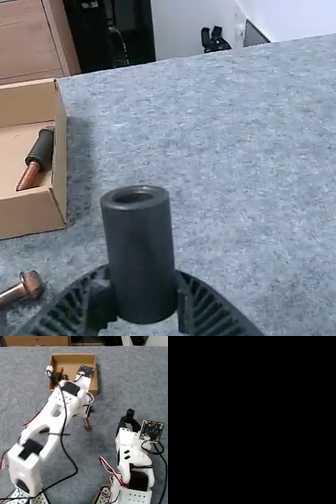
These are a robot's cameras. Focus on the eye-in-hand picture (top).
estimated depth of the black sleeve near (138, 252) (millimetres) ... 116
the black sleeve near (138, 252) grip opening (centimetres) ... 2
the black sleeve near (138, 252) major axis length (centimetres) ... 4
